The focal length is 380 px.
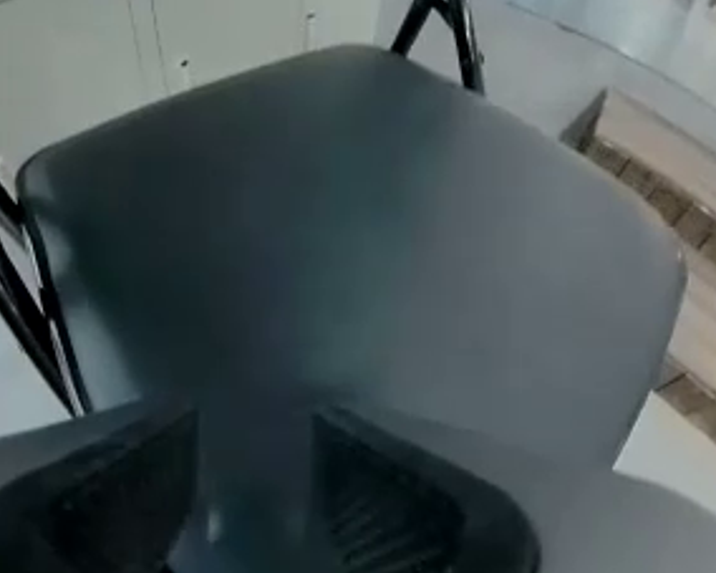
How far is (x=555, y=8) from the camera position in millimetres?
1039

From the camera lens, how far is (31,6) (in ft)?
0.707

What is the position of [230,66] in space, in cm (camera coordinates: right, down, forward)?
(-18.5, -33.8, 50.0)

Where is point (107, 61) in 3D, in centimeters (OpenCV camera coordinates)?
(-28.4, -26.0, 32.8)

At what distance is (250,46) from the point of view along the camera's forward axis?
1.663 ft

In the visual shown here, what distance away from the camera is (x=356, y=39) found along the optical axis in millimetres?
742

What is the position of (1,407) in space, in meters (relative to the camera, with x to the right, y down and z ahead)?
(-0.534, 0.221, 0.429)

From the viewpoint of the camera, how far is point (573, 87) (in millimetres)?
1010

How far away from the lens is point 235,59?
498 millimetres

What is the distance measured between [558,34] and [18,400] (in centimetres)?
150.6

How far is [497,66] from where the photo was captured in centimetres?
109.7

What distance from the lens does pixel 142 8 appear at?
0.320 metres

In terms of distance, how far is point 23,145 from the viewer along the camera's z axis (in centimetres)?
30.1
